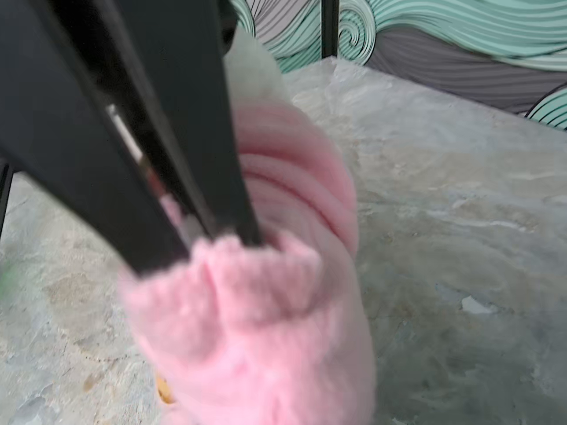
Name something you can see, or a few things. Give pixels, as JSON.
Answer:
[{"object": "pink knit", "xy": [256, 329]}]

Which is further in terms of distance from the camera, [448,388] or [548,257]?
[548,257]

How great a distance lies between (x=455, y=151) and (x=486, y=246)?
158 millimetres

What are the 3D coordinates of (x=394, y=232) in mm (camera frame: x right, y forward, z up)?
(115, 327, -19)

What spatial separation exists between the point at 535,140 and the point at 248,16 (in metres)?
0.55

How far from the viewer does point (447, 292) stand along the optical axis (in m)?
0.28

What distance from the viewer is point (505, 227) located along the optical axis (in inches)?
12.69

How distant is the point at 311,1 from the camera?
2.247ft

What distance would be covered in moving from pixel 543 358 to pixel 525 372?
0.02 meters

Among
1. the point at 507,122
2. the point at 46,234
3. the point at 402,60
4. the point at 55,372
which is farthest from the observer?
the point at 402,60

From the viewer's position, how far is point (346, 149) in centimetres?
44.6

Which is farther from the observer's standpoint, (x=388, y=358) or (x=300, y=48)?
(x=300, y=48)

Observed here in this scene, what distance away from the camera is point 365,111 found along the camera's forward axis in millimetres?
518

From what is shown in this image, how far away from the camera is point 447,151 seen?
42.0 cm

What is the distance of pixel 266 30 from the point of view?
0.66 m

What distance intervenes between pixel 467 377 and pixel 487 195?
206mm

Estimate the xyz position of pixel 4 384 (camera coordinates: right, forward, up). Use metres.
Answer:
(-0.241, 0.239, -0.138)

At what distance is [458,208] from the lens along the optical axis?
0.34 meters
